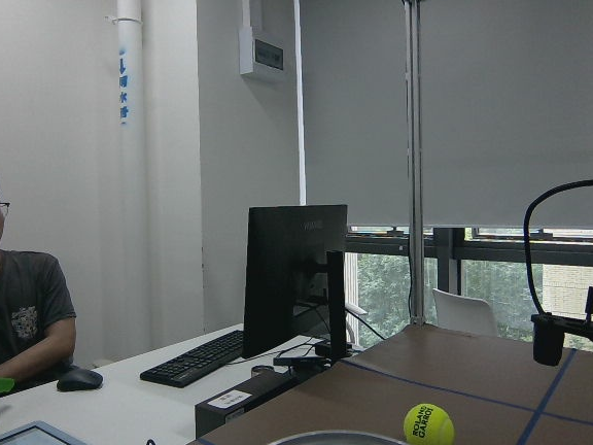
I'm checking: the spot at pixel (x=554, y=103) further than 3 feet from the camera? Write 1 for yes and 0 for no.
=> 1
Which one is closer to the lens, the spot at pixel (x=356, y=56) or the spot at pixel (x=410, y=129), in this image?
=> The spot at pixel (x=410, y=129).
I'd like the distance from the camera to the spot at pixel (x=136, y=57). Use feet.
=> 8.0 feet.
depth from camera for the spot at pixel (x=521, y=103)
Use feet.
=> 7.4 feet.
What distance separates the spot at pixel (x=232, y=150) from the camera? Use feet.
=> 8.4 feet.
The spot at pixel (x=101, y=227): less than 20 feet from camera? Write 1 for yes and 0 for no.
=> 1
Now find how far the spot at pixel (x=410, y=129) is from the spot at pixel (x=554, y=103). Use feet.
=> 4.2 feet.
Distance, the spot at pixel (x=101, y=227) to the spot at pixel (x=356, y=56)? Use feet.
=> 5.7 feet.
